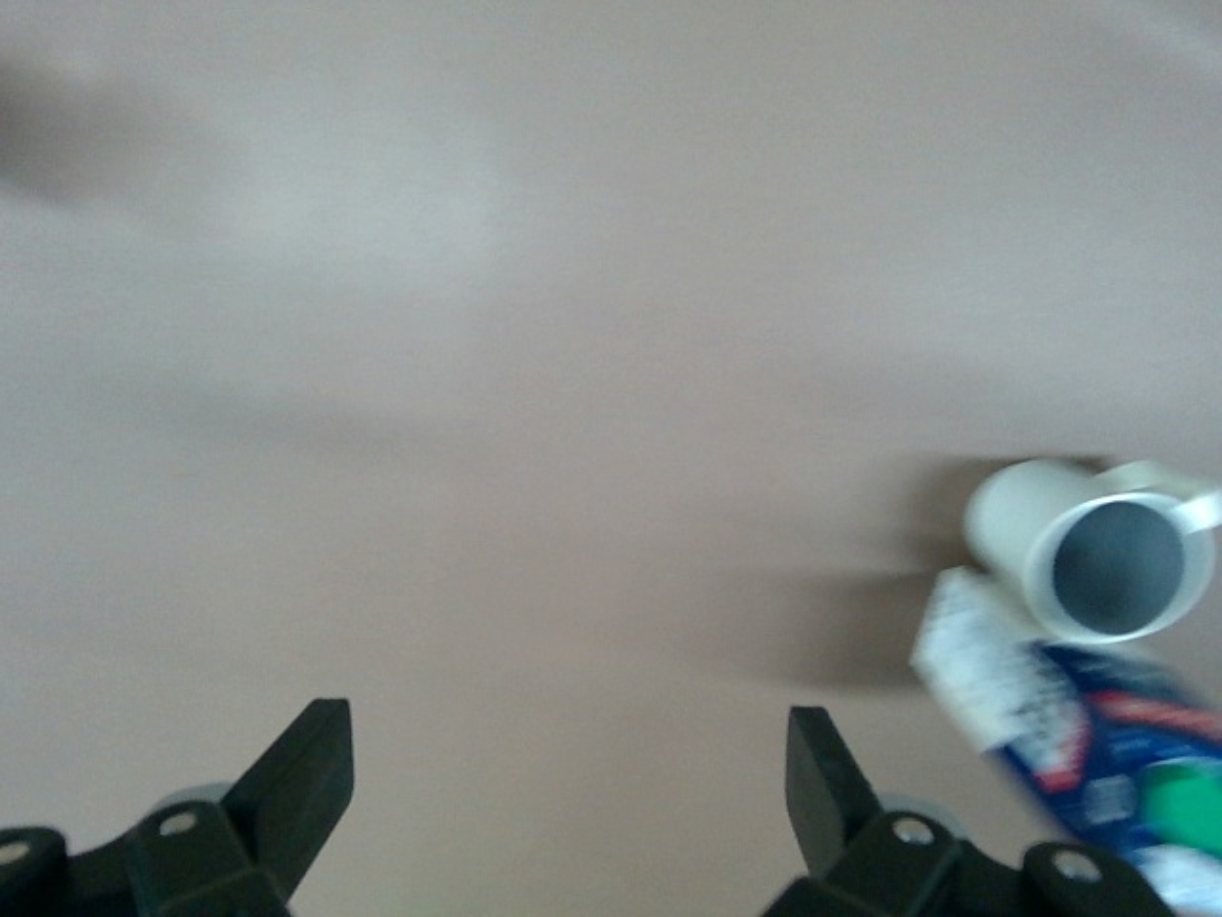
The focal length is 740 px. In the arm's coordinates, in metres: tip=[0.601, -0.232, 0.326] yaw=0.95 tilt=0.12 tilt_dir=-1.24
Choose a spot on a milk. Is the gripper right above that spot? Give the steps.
Milk: at (1106, 749)
Going straight down, the gripper lands at: (637, 467)
Offset right in the image ≈ 0.218 m
Offset up in the image ≈ -0.101 m
Image right, in the arm's axes = (cos(yaw), sin(yaw)) = (cos(0.95), sin(0.95)) = (0.582, 0.813)
Image up, in the arm's axes = (-sin(yaw), cos(yaw)) = (-0.813, 0.582)
Move = offset right × image right + offset up × image up = 0.218 × (0.582, 0.813) + (-0.101) × (-0.813, 0.582) = (0.209, 0.118) m
Target = tip + move = (0.601, -0.232) + (0.209, 0.118) = (0.810, -0.114) m
Distance to move = √(0.209² + 0.118²) = 0.240 m
Lined up (within 0.02 m)? 0.240 ≥ 0.02, so no
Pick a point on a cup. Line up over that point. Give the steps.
Cup: at (1106, 558)
Going straight down, the gripper lands at: (637, 467)
Offset right in the image ≈ 0.283 m
Offset up in the image ≈ -0.051 m
Image right, in the arm's axes = (cos(yaw), sin(yaw)) = (cos(0.95), sin(0.95)) = (0.582, 0.813)
Image up, in the arm's axes = (-sin(yaw), cos(yaw)) = (-0.813, 0.582)
Move = offset right × image right + offset up × image up = 0.283 × (0.582, 0.813) + (-0.051) × (-0.813, 0.582) = (0.206, 0.200) m
Target = tip + move = (0.601, -0.232) + (0.206, 0.200) = (0.807, -0.032) m
Distance to move = √(0.206² + 0.200²) = 0.287 m
Lined up to begin with (within 0.02 m)? 0.287 ≥ 0.02, so no
